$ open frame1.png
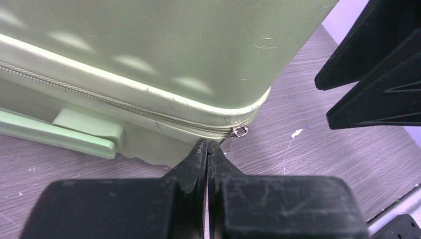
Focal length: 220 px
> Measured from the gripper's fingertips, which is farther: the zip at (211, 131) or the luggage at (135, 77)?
luggage
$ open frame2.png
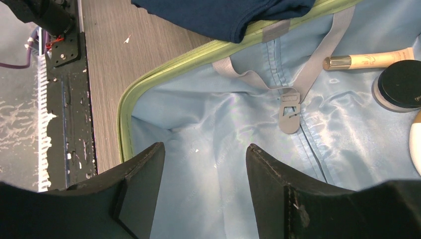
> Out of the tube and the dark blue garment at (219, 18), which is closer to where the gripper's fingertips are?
dark blue garment
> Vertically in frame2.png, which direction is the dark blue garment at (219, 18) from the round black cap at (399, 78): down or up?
up
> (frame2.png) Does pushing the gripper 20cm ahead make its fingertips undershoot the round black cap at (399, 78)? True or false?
False
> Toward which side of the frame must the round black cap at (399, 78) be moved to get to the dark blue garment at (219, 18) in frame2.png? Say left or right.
left
